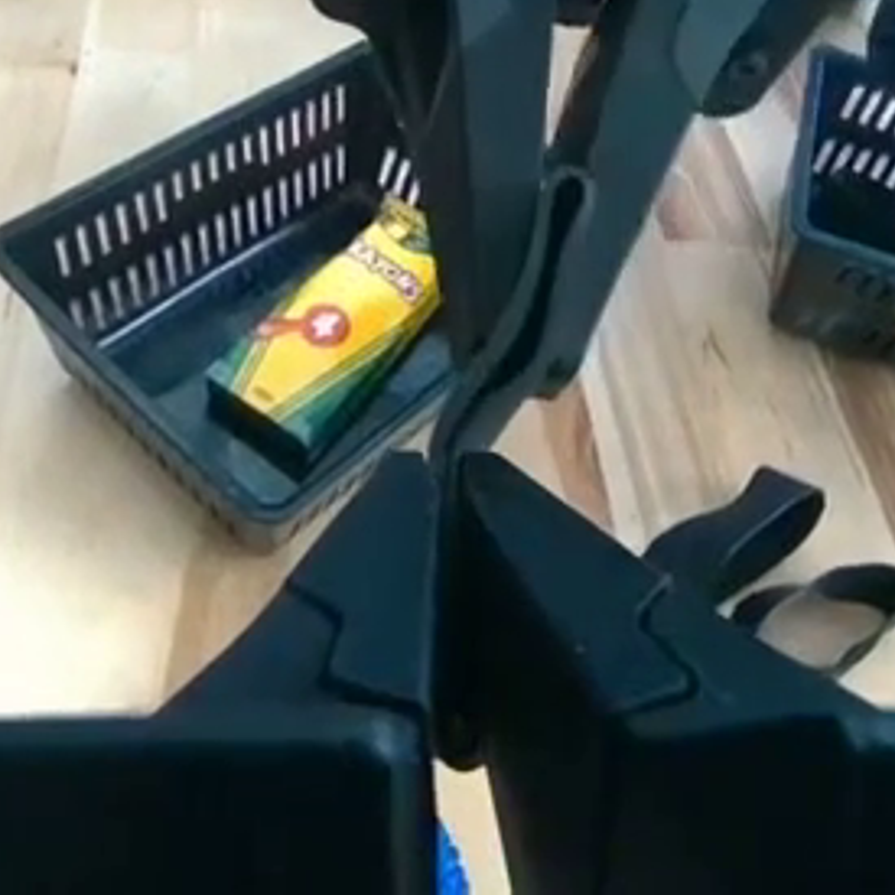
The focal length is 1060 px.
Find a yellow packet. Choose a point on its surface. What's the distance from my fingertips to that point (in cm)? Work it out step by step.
Where the fingertips would meet: pixel (464, 487), depth ≈ 10.9 cm
Yellow packet: pixel (291, 379), depth ≈ 30.5 cm
Ahead = object depth - fingertip depth = 30.5 - 10.9 = 19.6 cm
Right of the fingertips ≈ -3.1 cm
Down from the fingertips ≈ 0.2 cm
Straight-line distance = sqrt(ahead^2 + right^2 + down^2) = sqrt(19.6^2 + (-3.1)^2 + 0.2^2) = 19.8 cm
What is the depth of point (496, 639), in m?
0.084
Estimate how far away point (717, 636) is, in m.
0.067
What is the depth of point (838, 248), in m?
0.320
